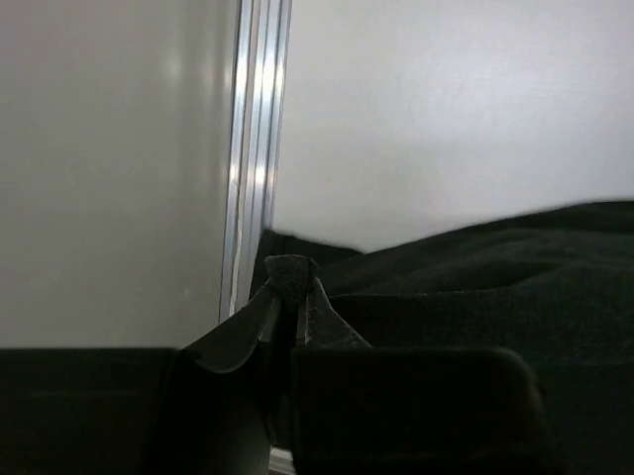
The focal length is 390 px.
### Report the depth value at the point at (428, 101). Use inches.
11.7 in, roughly.

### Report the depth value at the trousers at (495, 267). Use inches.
9.8 in, roughly.

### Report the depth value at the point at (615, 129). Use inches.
10.6 in, roughly.

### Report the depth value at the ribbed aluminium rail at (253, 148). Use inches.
13.6 in, roughly.

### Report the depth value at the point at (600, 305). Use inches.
8.6 in, roughly.

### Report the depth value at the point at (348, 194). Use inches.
12.7 in, roughly.

